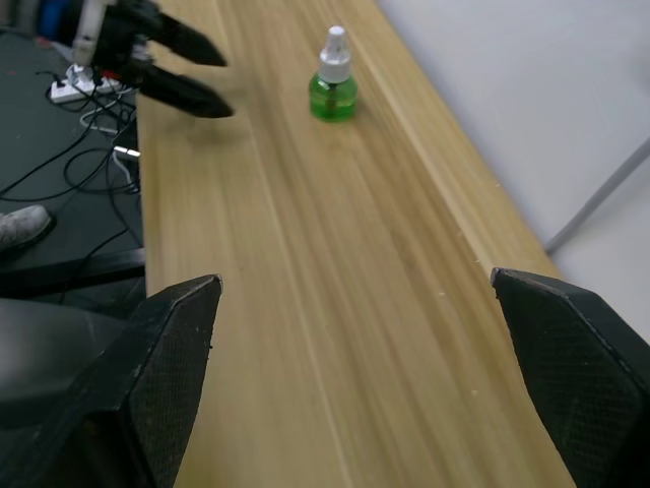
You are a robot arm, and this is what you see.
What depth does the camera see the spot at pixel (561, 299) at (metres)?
Looks like 0.08 meters.
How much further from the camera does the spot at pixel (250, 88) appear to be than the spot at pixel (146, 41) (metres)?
The spot at pixel (250, 88) is farther by 0.10 meters.
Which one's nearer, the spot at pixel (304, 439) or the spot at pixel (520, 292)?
It's the spot at pixel (520, 292).
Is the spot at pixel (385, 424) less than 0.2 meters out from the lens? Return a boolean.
False
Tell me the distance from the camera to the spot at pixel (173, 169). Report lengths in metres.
It's 0.36 meters away.
